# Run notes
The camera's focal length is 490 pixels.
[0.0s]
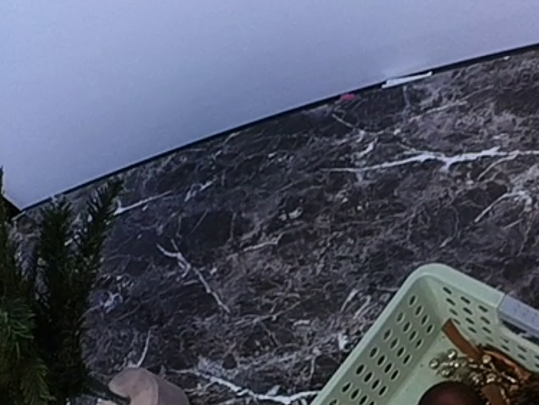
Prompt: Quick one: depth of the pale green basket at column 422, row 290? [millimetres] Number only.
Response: 324

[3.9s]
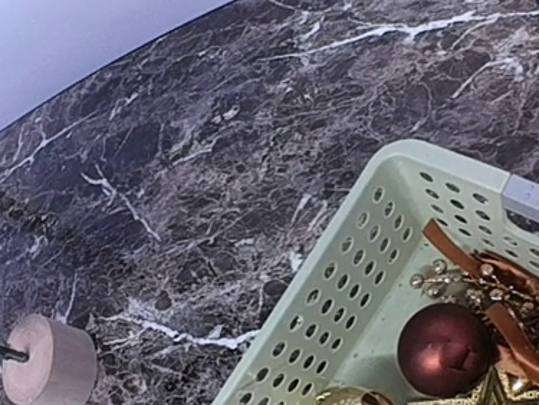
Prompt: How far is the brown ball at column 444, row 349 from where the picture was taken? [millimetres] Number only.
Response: 209

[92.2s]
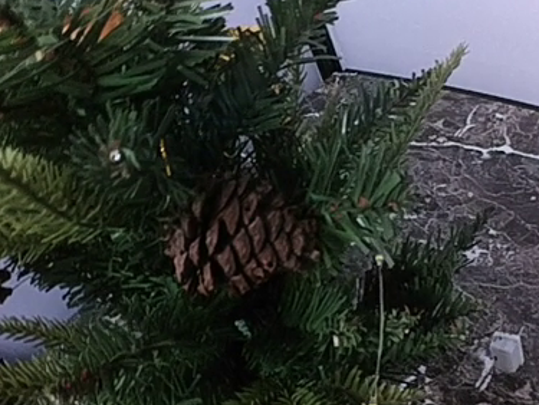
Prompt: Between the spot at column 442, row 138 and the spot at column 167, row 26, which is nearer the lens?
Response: spot at column 167, row 26

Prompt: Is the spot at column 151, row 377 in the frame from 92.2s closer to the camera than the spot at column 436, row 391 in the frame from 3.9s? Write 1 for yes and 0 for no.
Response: 1

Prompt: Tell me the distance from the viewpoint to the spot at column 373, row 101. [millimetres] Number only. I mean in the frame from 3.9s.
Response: 358

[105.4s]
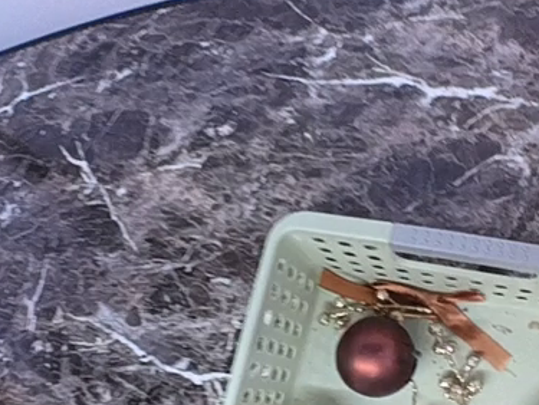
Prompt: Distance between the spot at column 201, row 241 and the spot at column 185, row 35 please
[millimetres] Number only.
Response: 229

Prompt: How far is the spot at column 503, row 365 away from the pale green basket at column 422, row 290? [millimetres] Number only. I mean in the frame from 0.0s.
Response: 85

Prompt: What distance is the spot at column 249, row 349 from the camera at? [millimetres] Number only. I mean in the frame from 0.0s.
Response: 448

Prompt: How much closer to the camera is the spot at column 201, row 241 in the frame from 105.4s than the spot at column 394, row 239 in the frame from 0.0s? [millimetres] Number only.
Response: 66

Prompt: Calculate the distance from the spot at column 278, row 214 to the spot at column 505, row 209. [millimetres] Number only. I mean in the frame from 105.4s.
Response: 164

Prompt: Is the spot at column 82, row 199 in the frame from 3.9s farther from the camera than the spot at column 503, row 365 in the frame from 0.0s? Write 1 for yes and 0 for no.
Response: 1

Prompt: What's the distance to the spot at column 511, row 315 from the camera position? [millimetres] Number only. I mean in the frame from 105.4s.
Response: 277

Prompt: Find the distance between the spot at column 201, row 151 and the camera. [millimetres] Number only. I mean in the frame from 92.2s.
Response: 152

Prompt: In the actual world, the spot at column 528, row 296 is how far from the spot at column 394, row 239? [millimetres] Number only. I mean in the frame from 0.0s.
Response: 138

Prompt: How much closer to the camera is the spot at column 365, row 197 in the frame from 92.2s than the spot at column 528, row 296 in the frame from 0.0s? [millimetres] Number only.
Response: 204

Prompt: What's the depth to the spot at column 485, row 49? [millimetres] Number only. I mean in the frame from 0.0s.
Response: 551

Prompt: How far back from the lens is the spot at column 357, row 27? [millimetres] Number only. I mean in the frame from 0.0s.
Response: 563

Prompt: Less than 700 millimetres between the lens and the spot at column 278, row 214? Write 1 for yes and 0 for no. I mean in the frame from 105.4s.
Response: 1

